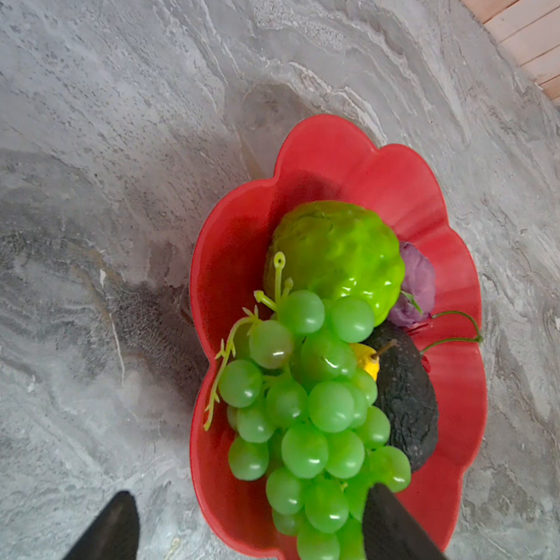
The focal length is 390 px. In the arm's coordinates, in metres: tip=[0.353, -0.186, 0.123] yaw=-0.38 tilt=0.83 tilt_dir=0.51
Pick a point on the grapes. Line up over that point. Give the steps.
Grapes: at (306, 410)
Going straight down, the gripper lands at: (112, 433)
Offset right in the image ~ 0.054 m
Offset up in the image ~ 0.014 m
Image right, in the arm's axes = (cos(yaw), sin(yaw)) = (cos(-0.38), sin(-0.38)) = (0.929, -0.371)
Image up, in the arm's axes = (-sin(yaw), cos(yaw)) = (0.371, 0.929)
Move = offset right * image right + offset up * image up = 0.054 * (0.929, -0.371) + 0.014 * (0.371, 0.929) = (0.055, -0.007) m
Target = tip + move = (0.353, -0.186) + (0.055, -0.007) = (0.408, -0.193) m
Length of the move = sqrt(0.055**2 + (-0.007)**2) = 0.055 m
Lined up already (within 0.02 m)? 0.055 >= 0.02, so no
